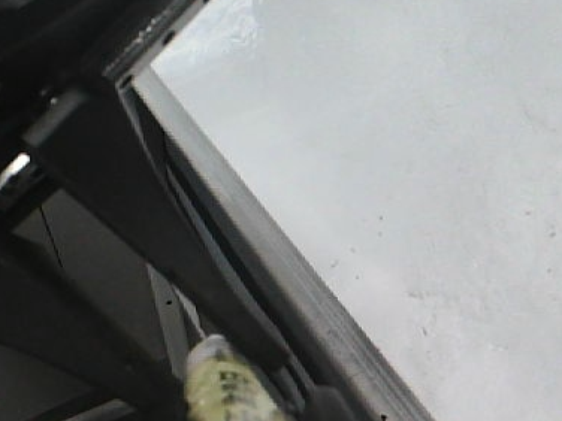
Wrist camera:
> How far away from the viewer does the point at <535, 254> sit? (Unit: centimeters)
27.2
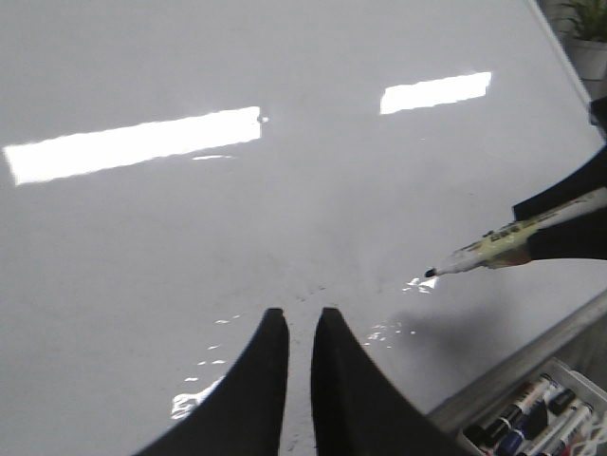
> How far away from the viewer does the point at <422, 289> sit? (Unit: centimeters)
38.1
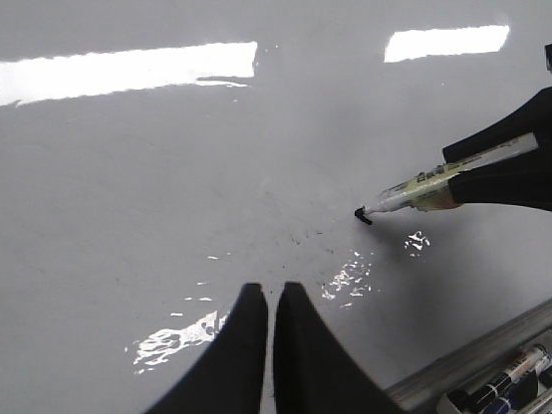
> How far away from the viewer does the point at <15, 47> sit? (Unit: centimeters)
25.8
